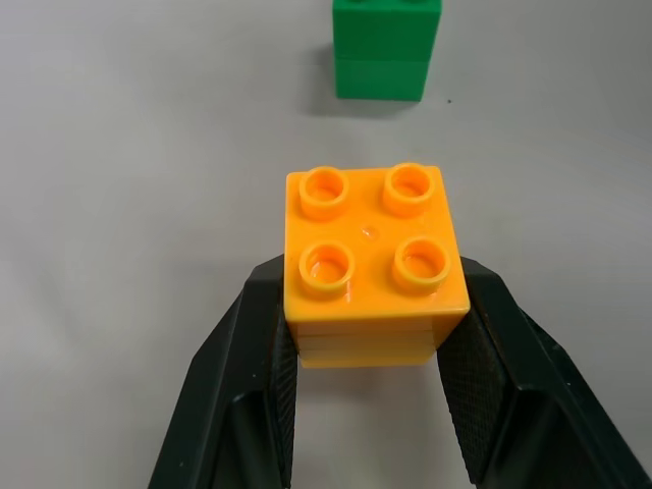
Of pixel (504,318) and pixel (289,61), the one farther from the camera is pixel (289,61).
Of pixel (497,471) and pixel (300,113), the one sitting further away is pixel (300,113).
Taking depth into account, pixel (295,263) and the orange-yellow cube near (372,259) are 14 millimeters apart.
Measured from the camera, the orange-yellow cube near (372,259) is 74 millimeters away.
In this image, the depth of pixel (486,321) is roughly 66 millimeters.
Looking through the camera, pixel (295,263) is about 74 millimeters away.
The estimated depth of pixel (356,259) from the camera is 74 millimeters.
